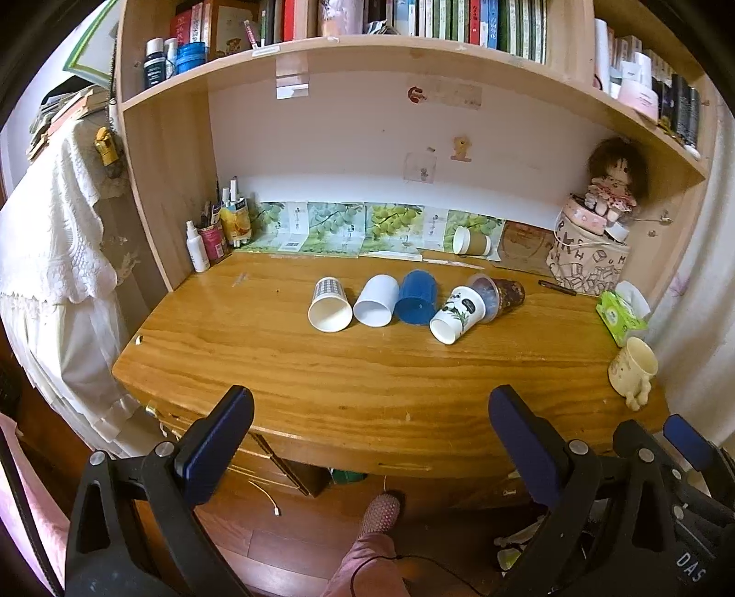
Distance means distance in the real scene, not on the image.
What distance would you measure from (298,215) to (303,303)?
314 millimetres

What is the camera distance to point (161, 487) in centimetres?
4.7

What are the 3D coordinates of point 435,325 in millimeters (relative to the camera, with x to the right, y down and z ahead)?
(112, 31, 460)

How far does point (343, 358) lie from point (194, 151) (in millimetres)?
625

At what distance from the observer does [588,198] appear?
0.506 metres

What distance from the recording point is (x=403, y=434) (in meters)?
0.345

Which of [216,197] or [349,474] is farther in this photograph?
[349,474]

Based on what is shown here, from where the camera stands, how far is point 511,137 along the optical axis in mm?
514

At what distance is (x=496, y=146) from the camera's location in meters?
0.538

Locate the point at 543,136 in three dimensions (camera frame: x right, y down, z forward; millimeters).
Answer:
(422, -410, 490)

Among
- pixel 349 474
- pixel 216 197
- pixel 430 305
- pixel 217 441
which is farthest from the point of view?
pixel 349 474

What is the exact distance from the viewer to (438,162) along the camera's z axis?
592 mm

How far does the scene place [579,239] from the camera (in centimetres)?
52.2

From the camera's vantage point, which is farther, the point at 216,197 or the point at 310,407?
the point at 216,197

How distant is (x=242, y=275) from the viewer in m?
0.611

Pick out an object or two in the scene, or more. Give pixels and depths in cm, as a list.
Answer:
- white back panel [367,138]: 57.6 cm
- glossy honey-coloured wooden desk [321,367]: 42.6 cm

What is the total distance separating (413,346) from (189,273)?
1.886 ft

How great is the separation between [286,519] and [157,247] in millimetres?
950
